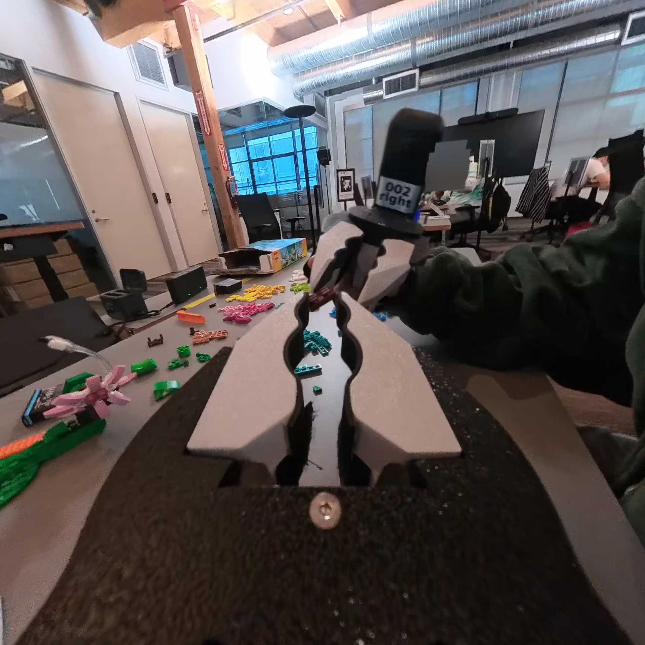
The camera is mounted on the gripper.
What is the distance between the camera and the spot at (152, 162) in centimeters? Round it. 400 cm.
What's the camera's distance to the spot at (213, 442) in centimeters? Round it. 6 cm.
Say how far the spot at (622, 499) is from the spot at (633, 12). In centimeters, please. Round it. 699 cm.
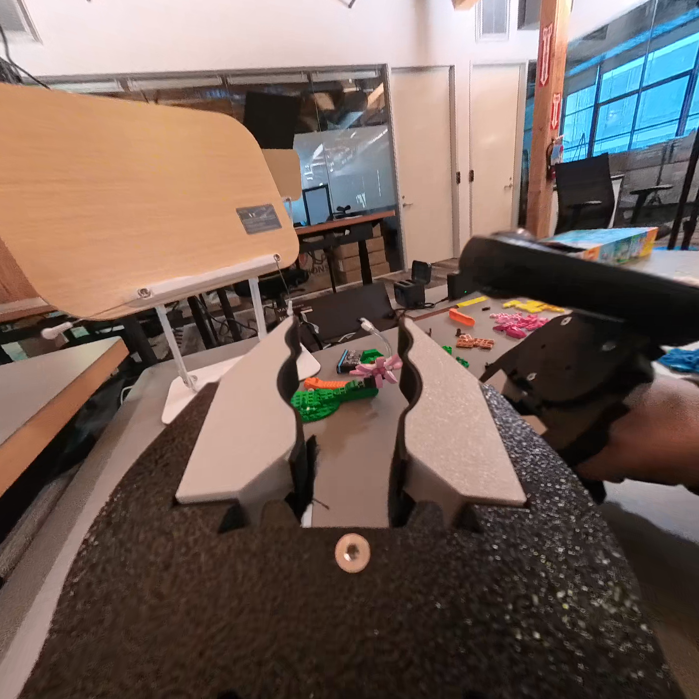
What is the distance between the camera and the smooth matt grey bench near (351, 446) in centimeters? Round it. 29 cm.
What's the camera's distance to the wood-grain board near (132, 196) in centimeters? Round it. 34 cm.
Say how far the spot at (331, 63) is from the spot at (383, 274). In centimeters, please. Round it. 244 cm.
